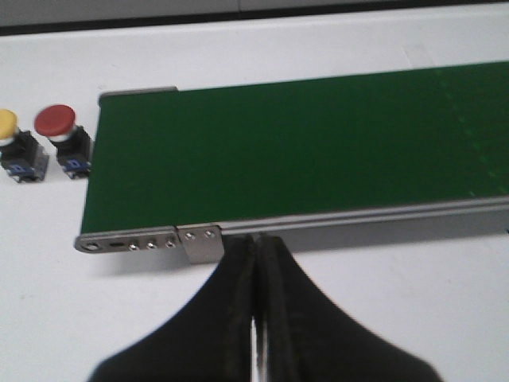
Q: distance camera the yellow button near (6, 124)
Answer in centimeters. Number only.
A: 37.1
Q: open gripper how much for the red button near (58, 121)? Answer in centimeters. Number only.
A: 3.8
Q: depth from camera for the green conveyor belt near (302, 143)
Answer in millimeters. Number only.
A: 353
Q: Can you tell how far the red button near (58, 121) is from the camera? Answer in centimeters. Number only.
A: 37.1
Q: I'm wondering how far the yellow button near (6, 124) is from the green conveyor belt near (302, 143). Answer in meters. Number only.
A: 0.279
